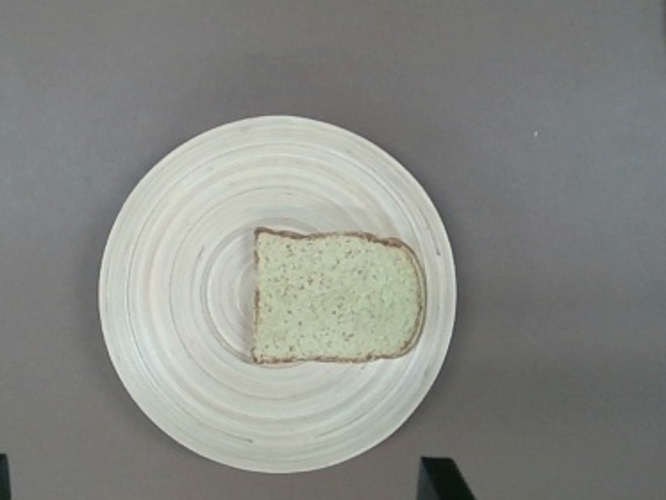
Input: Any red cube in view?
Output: No.
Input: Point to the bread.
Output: 336,295
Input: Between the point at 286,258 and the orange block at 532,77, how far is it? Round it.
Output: Orange block not visible.
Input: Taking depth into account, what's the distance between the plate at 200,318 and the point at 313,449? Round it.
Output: Around 15 cm.
